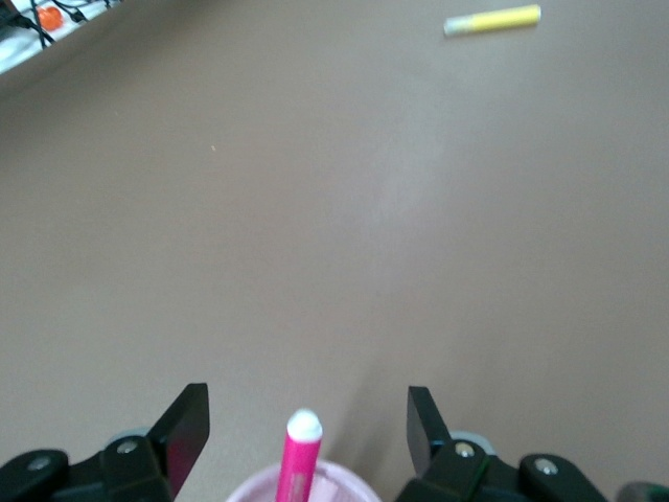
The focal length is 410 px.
If the hand keeps moving straight where it points, how far until the fingertips are level with the magenta-pink pen located at 300,447, in centimetres?
1.5 centimetres
Move the end effector until it points at the magenta-pink pen located at 300,447 — how far in each direction, sideways and vertical?
(1) 0.6 centimetres to the left, 3.0 centimetres down (2) 0.6 centimetres to the left, 3.0 centimetres up
1
